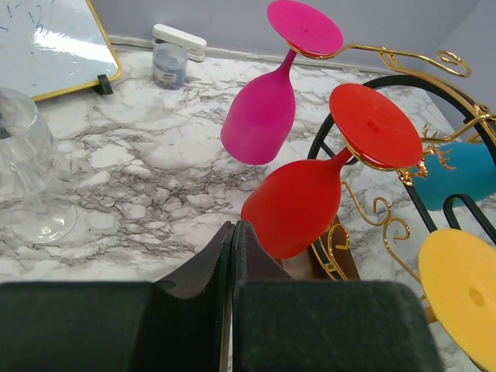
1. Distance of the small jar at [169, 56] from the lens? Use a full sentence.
The camera is separated from the small jar at [169, 56] by 52.7 cm.
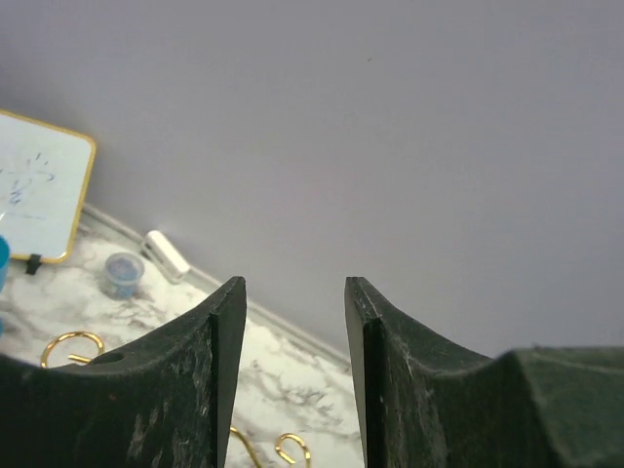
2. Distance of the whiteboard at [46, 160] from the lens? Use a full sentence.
The camera is separated from the whiteboard at [46, 160] by 58.8 cm.
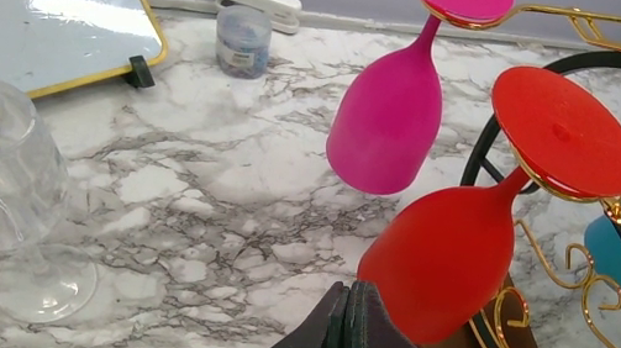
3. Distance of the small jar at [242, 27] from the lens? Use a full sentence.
The camera is separated from the small jar at [242, 27] by 52.7 cm.
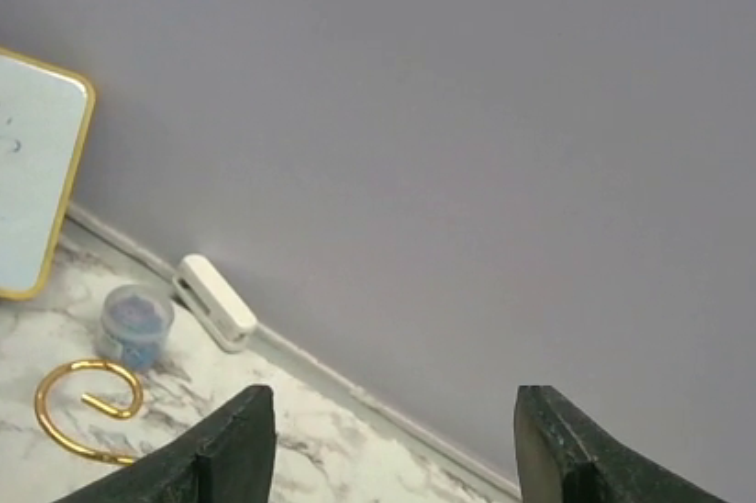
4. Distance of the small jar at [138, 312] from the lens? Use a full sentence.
The camera is separated from the small jar at [138, 312] by 62.4 cm.
